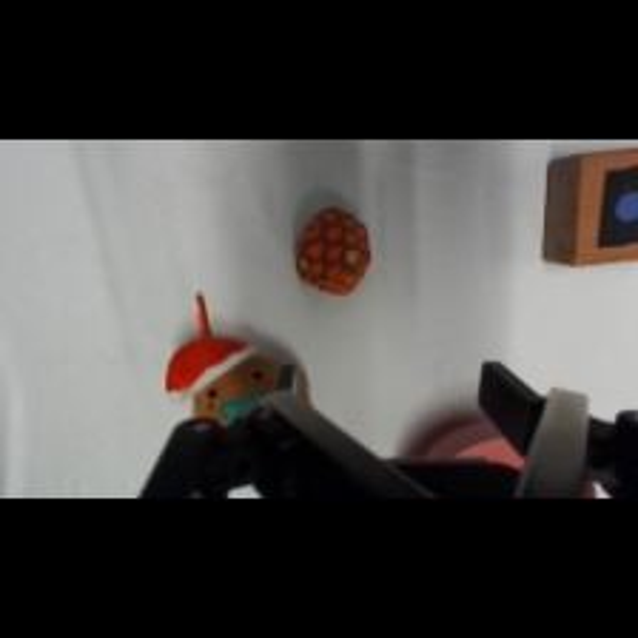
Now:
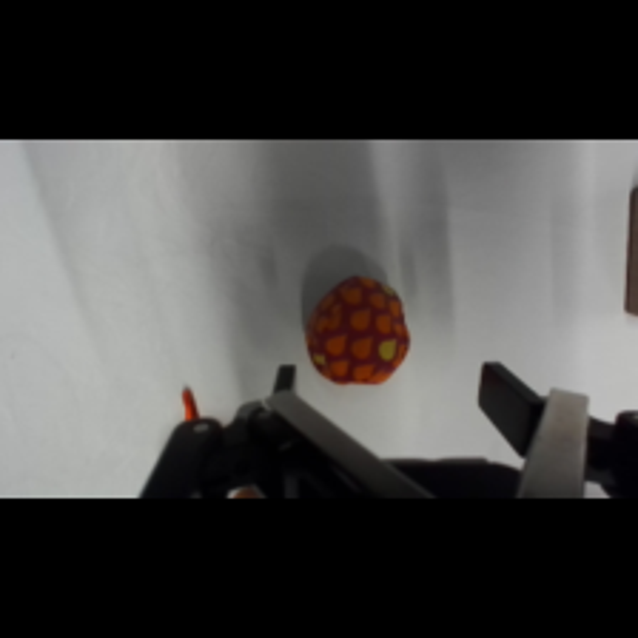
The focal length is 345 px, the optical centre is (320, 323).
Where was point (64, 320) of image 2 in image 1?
[108, 227]
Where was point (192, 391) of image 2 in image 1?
[203, 296]
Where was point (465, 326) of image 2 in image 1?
[418, 260]
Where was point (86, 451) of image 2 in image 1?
[115, 337]
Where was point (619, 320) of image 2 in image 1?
[537, 267]
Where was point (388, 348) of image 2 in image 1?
[353, 256]
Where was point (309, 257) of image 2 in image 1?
[301, 194]
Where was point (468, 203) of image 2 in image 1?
[425, 163]
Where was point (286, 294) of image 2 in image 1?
[281, 222]
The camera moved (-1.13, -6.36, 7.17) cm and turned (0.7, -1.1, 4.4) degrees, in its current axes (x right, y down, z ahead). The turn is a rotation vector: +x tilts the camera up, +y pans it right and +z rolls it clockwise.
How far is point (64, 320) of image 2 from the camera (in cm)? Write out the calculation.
Match in image 1: (108, 227)
Lens distortion: small
Corrected for the turn = (108, 227) rotated by (-0.7, 1.1, -4.4) degrees = (111, 249)
Disparity in y = 249 - 320 = -71 px
Pixels from centre = 249 - 323 = -74 px
Depth = (focal length * move down - pixels from centre * move ahead) / disparity = (345 * (-6.36) - (-74) * 7.17) / (-71) = (-2194.2 - (-530.58)) / (-71) = -1663.62 / (-71) = 23.4 cm
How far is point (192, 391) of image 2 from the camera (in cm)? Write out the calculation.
Match in image 1: (203, 296)
Lens distortion: small
Corrected for the turn = (203, 296) rotated by (-0.7, 1.1, -4.4) degrees = (209, 309)
Disparity in y = 309 - 391 = -82 px
Pixels from centre = 309 - 323 = -14 px
Depth = (focal length * move down - pixels from centre * move ahead) / disparity = (345 * (-6.36) - (-14) * 7.17) / (-82) = (-2194.2 - (-100.38)) / (-82) = -2093.82 / (-82) = 25.5 cm
